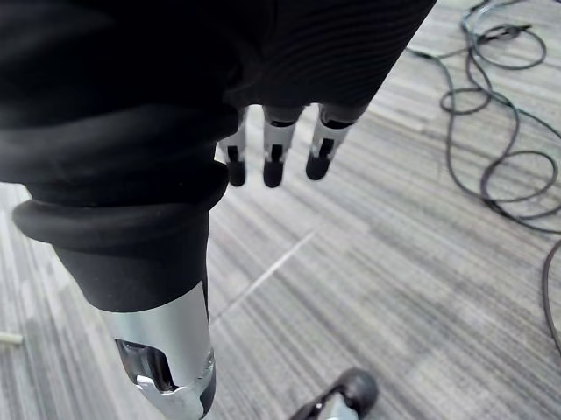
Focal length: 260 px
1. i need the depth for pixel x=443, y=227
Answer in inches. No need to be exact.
around 21 in
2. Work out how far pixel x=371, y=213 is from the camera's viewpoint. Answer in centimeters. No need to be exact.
around 60 cm
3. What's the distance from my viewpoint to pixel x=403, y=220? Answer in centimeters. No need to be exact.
around 57 cm
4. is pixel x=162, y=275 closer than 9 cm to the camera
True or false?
true
